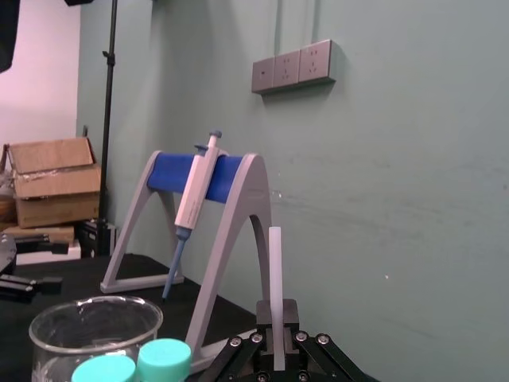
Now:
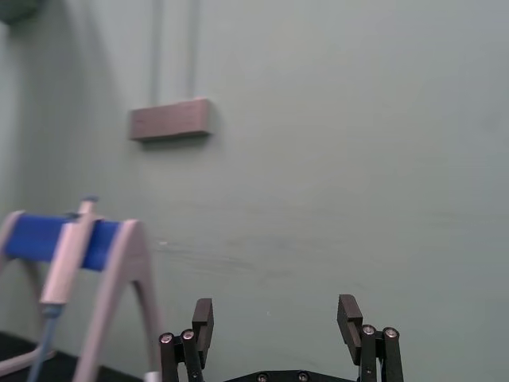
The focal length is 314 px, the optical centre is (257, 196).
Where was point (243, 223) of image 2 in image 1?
[365, 177]
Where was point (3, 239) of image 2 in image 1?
[147, 173]
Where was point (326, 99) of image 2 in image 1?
[490, 21]
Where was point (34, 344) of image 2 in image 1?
[168, 268]
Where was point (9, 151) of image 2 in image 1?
[153, 111]
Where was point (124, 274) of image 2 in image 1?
[244, 207]
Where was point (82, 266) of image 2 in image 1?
[207, 196]
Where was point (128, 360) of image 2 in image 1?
[242, 302]
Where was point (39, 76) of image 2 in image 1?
[176, 40]
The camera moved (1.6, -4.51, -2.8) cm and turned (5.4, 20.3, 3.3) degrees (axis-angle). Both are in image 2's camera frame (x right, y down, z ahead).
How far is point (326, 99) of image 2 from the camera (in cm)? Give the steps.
In image 1: (490, 21)
Lens distortion: small
With the camera's turn undone = (490, 21) rotated by (-5.4, -20.3, -3.3) degrees = (336, 74)
Shift in y = 74 - 99 = -25 px
Pixels from centre = 74 - 196 = -122 px
Depth = (focal length · move down - pixels from centre · move ahead) / shift = (314 · (-4.51) - (-122) · (-2.8)) / (-25) = (-1416.14 - 341.6) / (-25) = -1757.74 / (-25) = 70.3 cm
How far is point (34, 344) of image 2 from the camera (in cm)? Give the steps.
In image 1: (168, 268)
Lens distortion: small
With the camera's turn undone = (168, 268) rotated by (-5.4, -20.3, -3.3) degrees = (29, 327)
Shift in y = 327 - 344 = -17 px
Pixels from centre = 327 - 196 = 131 px
Depth = (focal length · move down - pixels from centre · move ahead) / shift = (314 · (-4.51) - 131 · (-2.8)) / (-17) = (-1416.14 - (-366.8)) / (-17) = -1049.34 / (-17) = 61.7 cm
